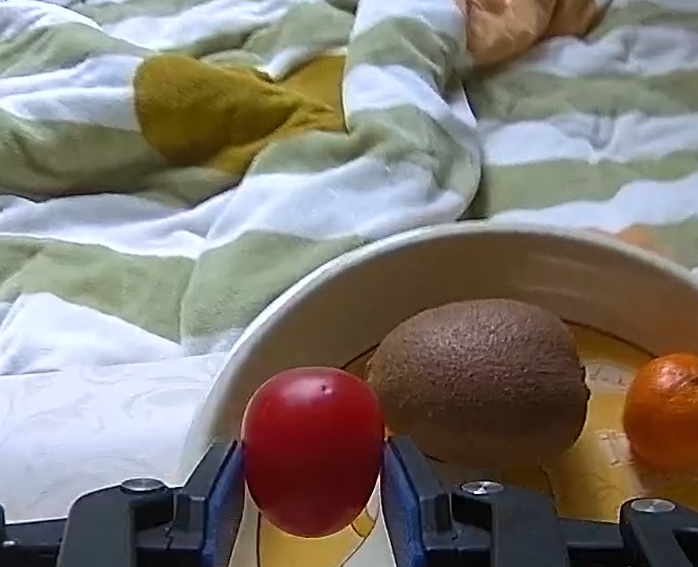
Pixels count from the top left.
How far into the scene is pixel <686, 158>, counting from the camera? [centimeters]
59.3 cm
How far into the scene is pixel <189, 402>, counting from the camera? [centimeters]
24.3 cm
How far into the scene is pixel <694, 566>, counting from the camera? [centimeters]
8.8 cm
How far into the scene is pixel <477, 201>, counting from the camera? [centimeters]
58.2 cm
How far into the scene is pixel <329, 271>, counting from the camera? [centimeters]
23.0 cm
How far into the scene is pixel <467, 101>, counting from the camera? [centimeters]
66.9 cm
